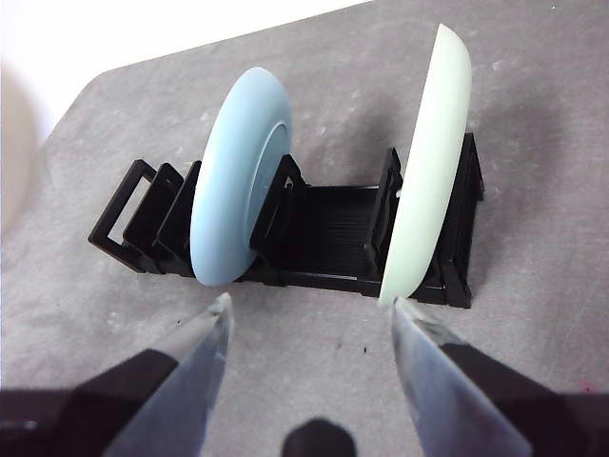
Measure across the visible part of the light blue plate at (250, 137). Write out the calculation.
Actual size ~ 18.1 cm
Edge pixels: (204, 283), (271, 75)
Size in pixels = sqrt((271 - 204)**2 + (283 - 75)**2) = 219 px
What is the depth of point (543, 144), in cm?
40.1
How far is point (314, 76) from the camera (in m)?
0.62
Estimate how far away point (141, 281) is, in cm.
53.6
